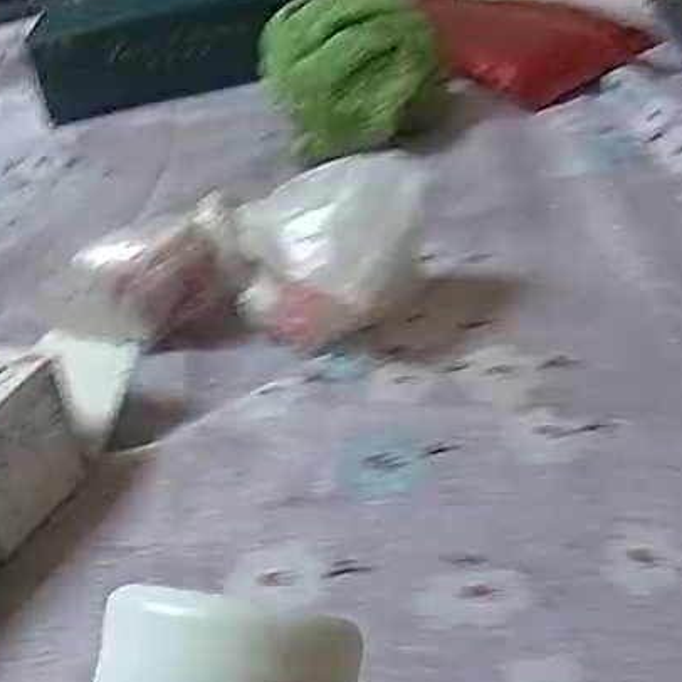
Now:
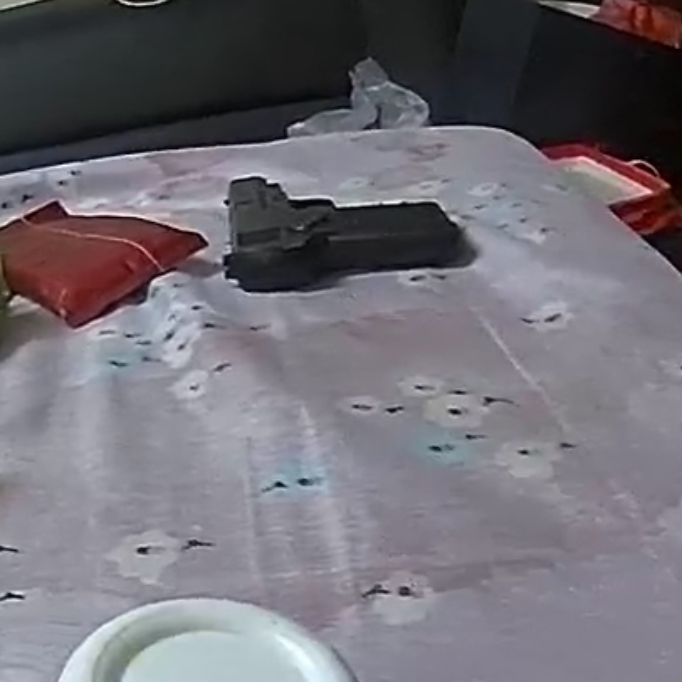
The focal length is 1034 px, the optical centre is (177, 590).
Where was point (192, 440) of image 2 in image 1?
out of view
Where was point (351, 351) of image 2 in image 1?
out of view
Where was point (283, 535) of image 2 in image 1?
out of view
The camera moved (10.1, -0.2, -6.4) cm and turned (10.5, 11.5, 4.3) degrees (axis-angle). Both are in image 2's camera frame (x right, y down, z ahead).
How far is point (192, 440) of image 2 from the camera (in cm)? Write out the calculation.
Same point in image 1: out of view, so can't triangulate
Estimated depth ≈ 37.0 cm
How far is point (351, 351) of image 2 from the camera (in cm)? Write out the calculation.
Same point in image 1: out of view, so can't triangulate
Estimated depth ≈ 40.8 cm
